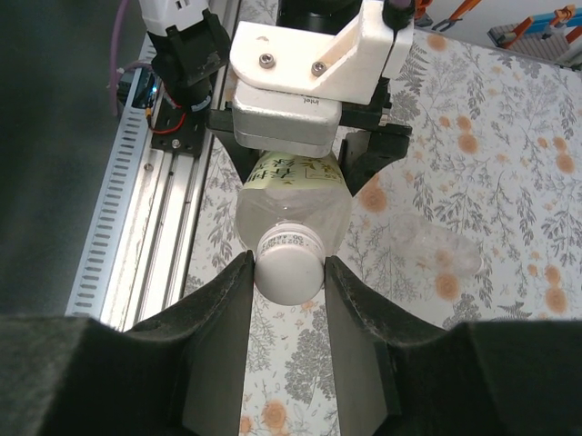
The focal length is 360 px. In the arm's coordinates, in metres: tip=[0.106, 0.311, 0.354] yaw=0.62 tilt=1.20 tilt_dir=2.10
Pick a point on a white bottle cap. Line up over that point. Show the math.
White bottle cap: pixel (289, 270)
Going straight down, the gripper lands at: (288, 262)
Error right in the image ≈ 0.000 m
Error up in the image ≈ -0.004 m
Image right, in the arm's axes = (cos(yaw), sin(yaw)) = (cos(0.62), sin(0.62)) = (0.814, 0.581)
Image up, in the arm's axes = (-sin(yaw), cos(yaw)) = (-0.581, 0.814)
Move = error right · image right + error up · image up = 0.000 · (0.814, 0.581) + (-0.004) · (-0.581, 0.814) = (0.002, -0.003) m
New position = tip + move = (0.106, 0.311) + (0.002, -0.003) = (0.108, 0.308) m
Length of the move = √(0.002² + (-0.003)²) = 0.004 m
Lined up before the move (within 0.02 m)? 0.004 < 0.02, so yes
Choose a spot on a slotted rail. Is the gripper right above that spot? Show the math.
Slotted rail: pixel (111, 214)
Going straight down, the gripper lands at: (288, 262)
Error right in the image ≈ -0.170 m
Error up in the image ≈ 0.124 m
Image right, in the arm's axes = (cos(yaw), sin(yaw)) = (cos(0.62), sin(0.62)) = (0.814, 0.581)
Image up, in the arm's axes = (-sin(yaw), cos(yaw)) = (-0.581, 0.814)
Move = error right · image right + error up · image up = -0.170 · (0.814, 0.581) + 0.124 · (-0.581, 0.814) = (-0.210, 0.002) m
New position = tip + move = (0.106, 0.311) + (-0.210, 0.002) = (-0.104, 0.313) m
Length of the move = √((-0.210)² + 0.002²) = 0.210 m
Lined up (within 0.02 m)? 0.210 ≥ 0.02, so no
